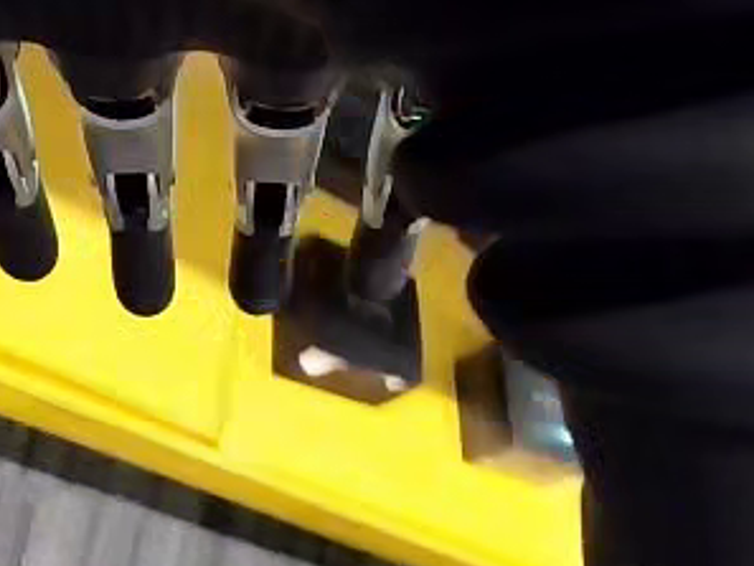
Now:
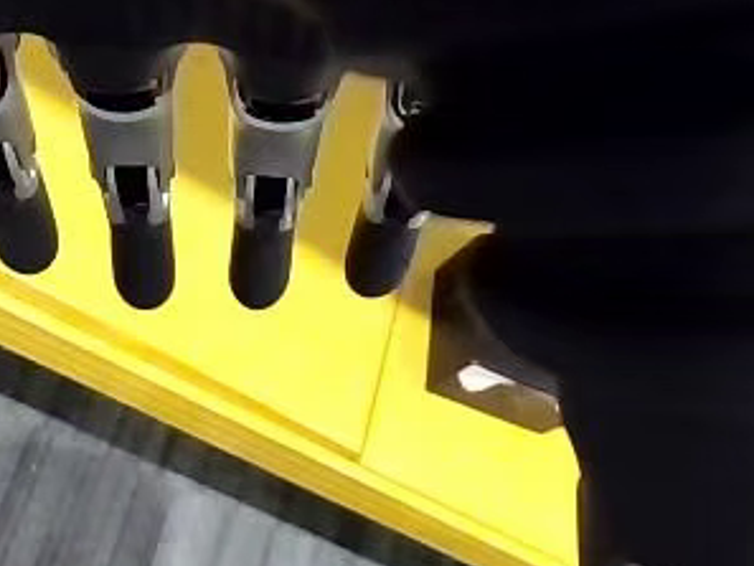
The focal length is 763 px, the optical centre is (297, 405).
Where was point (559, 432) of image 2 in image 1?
[397, 405]
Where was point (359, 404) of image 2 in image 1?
[209, 393]
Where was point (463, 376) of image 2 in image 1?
[303, 359]
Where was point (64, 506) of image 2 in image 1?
out of view
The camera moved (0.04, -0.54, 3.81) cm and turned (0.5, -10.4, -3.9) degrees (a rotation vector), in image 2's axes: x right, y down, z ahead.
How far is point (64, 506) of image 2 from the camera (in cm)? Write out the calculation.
Match in image 1: out of view, so can't triangulate
Estimated depth ≈ 59.9 cm
